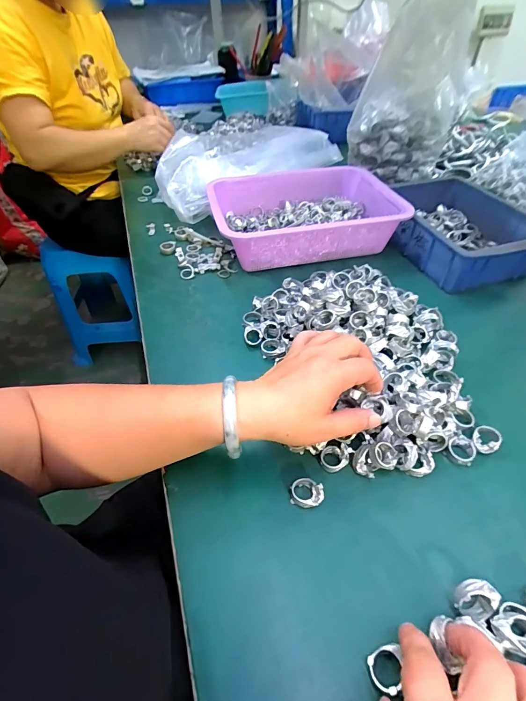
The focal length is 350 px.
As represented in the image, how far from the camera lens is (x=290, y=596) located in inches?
9.98

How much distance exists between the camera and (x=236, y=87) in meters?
1.185

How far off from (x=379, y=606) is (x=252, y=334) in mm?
298

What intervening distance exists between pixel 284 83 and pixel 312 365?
1.044m

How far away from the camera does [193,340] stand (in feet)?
1.492

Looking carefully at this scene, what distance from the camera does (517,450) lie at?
338 mm

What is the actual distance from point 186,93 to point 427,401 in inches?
55.19

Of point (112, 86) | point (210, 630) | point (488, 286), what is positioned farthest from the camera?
point (112, 86)

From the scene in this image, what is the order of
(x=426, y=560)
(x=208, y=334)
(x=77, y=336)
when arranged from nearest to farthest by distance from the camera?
(x=426, y=560)
(x=208, y=334)
(x=77, y=336)

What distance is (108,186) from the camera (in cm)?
98.5

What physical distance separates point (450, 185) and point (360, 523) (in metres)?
0.618

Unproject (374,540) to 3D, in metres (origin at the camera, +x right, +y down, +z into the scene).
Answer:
(0.091, 0.154, 0.281)

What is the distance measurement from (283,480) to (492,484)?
0.626ft

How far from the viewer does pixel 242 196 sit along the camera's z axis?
637mm

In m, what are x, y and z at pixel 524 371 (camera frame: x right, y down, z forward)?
(0.311, 0.025, 0.411)

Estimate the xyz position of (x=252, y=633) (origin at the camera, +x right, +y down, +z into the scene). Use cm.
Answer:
(-0.8, 19.6, 23.9)

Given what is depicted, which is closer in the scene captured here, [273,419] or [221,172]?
[273,419]

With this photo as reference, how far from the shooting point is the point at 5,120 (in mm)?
697

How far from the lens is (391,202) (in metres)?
0.559

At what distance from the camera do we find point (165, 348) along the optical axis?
17.66 inches

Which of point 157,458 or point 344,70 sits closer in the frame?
point 157,458

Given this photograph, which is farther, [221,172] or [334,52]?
[334,52]

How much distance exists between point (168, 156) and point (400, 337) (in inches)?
22.79
